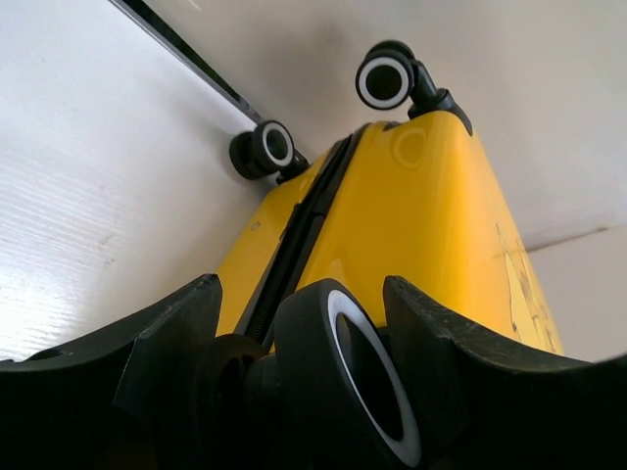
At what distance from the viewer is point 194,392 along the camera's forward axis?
0.091 metres

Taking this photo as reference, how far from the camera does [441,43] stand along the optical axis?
0.413m

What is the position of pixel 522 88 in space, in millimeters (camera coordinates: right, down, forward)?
(256, -188, 470)

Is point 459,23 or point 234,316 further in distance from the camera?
point 459,23

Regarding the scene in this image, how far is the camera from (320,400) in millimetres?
82

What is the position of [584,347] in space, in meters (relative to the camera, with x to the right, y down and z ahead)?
(0.515, 0.205, 0.727)

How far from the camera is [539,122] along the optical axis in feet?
1.714

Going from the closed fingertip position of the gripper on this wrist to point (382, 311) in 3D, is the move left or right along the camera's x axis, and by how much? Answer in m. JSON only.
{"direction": "right", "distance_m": 0.035}

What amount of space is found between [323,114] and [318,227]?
11.46 inches

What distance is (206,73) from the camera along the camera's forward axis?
41.9 cm

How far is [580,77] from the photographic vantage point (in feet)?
1.494

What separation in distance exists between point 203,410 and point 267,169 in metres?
0.343

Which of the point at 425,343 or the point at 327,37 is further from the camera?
the point at 327,37

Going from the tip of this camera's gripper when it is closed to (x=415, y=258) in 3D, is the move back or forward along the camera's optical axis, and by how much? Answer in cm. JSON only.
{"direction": "forward", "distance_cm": 3.6}

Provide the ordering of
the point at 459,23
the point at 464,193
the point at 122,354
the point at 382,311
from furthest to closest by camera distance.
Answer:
the point at 459,23
the point at 464,193
the point at 382,311
the point at 122,354

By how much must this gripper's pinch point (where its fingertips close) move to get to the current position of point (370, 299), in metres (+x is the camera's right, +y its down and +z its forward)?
(0.031, 0.011, 0.028)

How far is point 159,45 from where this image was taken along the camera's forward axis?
1.206 feet

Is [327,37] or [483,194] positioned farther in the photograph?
[327,37]

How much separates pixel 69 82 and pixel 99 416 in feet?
0.968

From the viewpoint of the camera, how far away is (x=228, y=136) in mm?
420

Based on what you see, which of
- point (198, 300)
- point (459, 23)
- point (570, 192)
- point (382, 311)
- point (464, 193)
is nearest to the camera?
point (198, 300)

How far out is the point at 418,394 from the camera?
0.326ft

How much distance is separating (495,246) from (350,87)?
0.289 meters

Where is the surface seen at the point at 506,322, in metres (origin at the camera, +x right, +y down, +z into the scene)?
(0.112, 0.048, 0.224)

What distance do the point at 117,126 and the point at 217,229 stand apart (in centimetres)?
12.0

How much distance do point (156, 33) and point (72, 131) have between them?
0.161 meters

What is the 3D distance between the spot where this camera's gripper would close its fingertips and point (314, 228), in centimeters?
11.4
